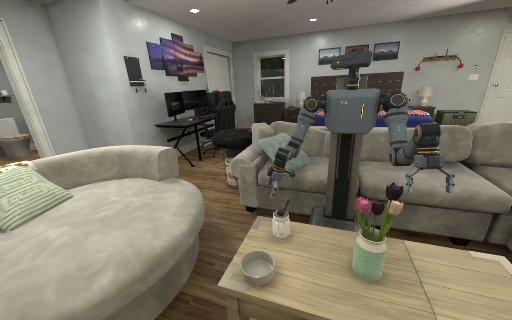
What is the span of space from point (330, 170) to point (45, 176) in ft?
7.052

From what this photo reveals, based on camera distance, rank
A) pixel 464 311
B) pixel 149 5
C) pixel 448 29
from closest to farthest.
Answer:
pixel 464 311 → pixel 149 5 → pixel 448 29

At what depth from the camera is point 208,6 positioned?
3287 millimetres

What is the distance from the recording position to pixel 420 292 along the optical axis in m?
0.814

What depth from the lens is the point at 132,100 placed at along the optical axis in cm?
315.1

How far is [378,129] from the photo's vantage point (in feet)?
7.308

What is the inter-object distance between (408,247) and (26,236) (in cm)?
200.0

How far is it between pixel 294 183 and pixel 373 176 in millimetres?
647

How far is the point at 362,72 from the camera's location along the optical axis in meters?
5.164

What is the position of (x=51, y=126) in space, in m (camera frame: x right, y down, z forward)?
(-3.021, -0.495, 3.118)

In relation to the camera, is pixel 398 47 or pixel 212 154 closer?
pixel 212 154

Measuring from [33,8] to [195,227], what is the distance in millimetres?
3921

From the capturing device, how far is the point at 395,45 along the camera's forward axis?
15.668 feet

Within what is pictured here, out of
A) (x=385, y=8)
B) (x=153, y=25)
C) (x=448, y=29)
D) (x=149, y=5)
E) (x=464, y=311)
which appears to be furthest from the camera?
(x=448, y=29)

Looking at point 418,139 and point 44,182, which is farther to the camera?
point 44,182

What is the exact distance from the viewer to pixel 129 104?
310.9cm

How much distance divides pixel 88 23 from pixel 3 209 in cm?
271.4

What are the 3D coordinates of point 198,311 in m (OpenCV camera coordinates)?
(-0.340, 0.895, 1.246)

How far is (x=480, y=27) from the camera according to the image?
13.935ft

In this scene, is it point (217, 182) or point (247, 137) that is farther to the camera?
point (217, 182)

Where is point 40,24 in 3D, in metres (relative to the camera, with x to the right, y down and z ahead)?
(-2.987, -1.878, 2.924)

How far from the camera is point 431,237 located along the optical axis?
1.733m

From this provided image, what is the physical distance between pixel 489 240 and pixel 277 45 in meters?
5.565
